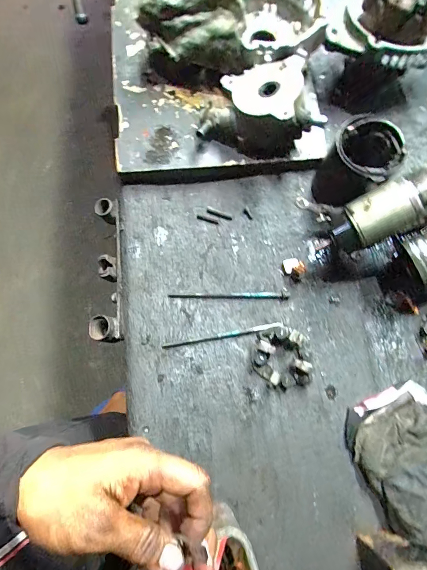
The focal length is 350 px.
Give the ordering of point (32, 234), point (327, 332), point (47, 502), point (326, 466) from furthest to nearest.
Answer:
point (32, 234) → point (327, 332) → point (326, 466) → point (47, 502)

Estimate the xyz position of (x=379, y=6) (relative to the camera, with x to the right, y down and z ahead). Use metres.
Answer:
(0.193, -0.325, 0.403)

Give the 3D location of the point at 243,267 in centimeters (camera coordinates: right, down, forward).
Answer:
(3.9, -2.3, 44.3)

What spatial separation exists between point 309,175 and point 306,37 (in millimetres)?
156

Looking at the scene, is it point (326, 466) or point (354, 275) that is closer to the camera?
point (326, 466)

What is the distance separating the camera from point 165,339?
41.3cm

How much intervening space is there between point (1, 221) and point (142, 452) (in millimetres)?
1779

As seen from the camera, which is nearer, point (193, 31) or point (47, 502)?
point (47, 502)

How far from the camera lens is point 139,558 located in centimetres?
22.1

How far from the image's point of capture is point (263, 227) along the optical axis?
0.455 m

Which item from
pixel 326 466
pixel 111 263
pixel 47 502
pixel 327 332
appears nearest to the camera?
pixel 47 502

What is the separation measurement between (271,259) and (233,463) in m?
0.242

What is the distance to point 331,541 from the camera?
35.7cm

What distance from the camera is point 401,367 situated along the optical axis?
1.344 ft

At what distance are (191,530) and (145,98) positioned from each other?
1.622ft

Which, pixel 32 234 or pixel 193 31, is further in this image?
pixel 32 234

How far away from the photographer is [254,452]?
382mm

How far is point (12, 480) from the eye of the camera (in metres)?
0.226

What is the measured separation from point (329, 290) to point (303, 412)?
5.85 inches

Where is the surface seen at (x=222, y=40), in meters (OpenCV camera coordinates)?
(0.011, -0.296, 0.418)

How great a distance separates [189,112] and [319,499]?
1.626 feet

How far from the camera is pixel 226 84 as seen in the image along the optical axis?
0.423 meters

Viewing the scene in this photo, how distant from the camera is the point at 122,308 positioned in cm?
42.6
